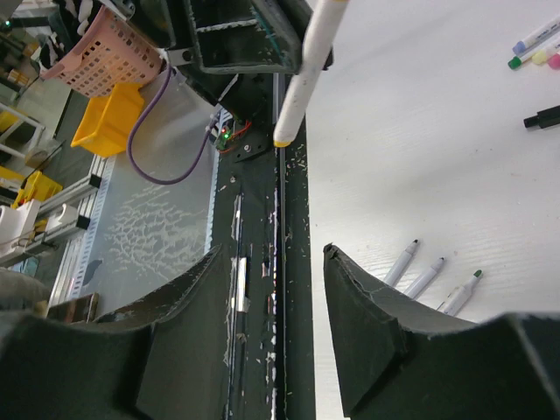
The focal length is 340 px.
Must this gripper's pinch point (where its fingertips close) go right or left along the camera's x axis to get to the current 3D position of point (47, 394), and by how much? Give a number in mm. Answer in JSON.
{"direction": "left", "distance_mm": 23}

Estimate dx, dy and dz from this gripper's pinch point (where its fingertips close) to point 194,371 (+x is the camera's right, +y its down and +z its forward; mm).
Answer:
(-19, 23, -65)

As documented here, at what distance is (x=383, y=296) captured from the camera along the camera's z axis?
0.089 metres

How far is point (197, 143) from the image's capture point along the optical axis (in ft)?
2.058

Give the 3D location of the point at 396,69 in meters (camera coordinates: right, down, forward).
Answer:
(0.149, -0.180, 0.432)

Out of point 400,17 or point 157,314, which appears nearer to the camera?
point 157,314

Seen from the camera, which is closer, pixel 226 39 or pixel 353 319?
pixel 353 319

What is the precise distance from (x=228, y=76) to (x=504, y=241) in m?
0.384

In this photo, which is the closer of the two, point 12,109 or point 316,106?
point 316,106

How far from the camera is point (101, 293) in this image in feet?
2.007

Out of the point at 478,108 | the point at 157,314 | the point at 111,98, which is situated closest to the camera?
the point at 157,314

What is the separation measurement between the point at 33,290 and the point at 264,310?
0.984 meters

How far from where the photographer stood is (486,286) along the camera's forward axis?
285mm

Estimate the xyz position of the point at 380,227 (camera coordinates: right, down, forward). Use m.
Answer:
(0.106, 0.017, 0.361)

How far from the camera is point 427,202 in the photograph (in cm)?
34.2

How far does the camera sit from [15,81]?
4550 mm

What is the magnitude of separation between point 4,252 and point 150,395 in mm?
1050

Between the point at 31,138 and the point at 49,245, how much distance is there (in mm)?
4261

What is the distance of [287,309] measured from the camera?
39.5 centimetres

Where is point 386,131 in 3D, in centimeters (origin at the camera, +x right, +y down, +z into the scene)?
(12.6, -9.4, 40.4)

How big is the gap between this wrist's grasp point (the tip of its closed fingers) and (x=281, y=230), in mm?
299

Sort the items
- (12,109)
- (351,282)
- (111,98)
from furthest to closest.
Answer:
1. (12,109)
2. (111,98)
3. (351,282)

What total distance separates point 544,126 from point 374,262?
0.644 feet

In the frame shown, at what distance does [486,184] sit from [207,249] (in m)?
0.357

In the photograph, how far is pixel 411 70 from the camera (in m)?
0.417

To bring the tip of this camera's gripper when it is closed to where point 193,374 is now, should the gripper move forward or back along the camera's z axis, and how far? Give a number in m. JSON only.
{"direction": "back", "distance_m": 0.066}

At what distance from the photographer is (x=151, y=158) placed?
0.706 meters
